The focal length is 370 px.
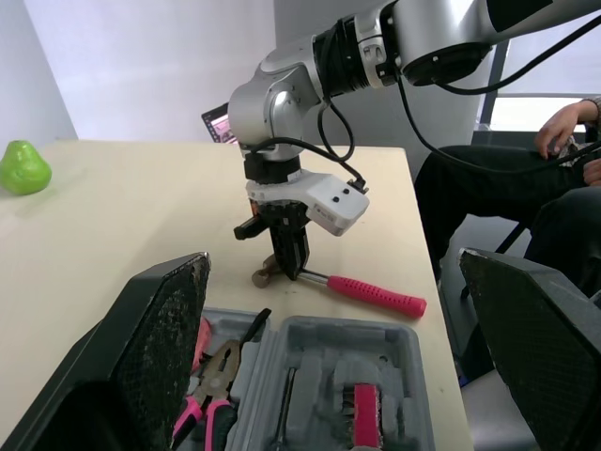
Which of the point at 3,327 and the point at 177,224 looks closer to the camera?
the point at 3,327

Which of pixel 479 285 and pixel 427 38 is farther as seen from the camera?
pixel 427 38

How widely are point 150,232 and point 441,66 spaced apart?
394 mm

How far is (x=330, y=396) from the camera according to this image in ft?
0.89

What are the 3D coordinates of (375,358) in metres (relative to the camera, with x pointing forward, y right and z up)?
(0.300, 0.059, -0.110)

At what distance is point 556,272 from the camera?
0.08 meters

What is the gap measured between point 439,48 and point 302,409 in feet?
0.91

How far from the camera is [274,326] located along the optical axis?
34.0 cm

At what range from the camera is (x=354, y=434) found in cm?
24.2

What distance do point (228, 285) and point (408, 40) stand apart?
0.920 feet

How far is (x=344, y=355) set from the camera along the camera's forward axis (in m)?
0.30

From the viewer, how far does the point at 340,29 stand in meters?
0.30

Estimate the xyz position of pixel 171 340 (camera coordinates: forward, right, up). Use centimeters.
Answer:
(7.4, -2.7, -2.4)

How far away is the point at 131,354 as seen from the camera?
0.06m

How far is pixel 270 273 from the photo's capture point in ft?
1.30

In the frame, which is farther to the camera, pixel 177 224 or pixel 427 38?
pixel 177 224

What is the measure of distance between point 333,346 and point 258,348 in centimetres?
6.3
